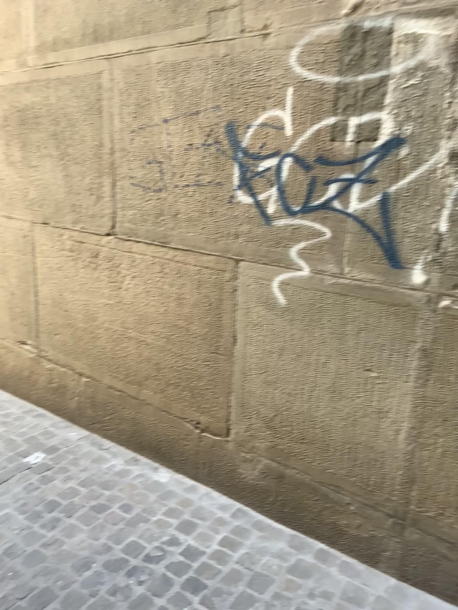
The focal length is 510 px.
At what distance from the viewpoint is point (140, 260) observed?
2652 mm

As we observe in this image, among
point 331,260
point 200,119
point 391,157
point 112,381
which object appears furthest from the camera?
point 112,381

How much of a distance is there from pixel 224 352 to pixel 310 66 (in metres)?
1.26

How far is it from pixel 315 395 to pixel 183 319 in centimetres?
78

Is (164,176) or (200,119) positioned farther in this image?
(164,176)

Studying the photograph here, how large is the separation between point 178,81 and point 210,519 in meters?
2.01

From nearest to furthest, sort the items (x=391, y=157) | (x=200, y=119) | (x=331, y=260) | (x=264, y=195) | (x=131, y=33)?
(x=391, y=157) → (x=331, y=260) → (x=264, y=195) → (x=200, y=119) → (x=131, y=33)

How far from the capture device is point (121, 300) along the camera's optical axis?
2.81 metres

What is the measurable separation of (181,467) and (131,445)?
41 cm

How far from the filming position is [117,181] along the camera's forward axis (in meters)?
2.66

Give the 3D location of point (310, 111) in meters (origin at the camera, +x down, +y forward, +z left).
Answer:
(-0.72, 1.90, -0.30)

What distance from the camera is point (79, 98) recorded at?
2.74 meters

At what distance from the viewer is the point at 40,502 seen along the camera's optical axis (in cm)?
252

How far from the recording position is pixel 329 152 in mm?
1879

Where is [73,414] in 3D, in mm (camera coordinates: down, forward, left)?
(729, 3318, 1019)

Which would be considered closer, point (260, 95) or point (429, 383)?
point (429, 383)

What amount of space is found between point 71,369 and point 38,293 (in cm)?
56

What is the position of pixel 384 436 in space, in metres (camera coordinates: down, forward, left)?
(0.51, 1.93, -0.59)

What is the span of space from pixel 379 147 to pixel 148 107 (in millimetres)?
1200

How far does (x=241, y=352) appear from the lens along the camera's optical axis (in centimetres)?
232

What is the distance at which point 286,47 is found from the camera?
6.30 feet

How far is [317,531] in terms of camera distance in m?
2.21

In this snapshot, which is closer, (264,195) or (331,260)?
(331,260)
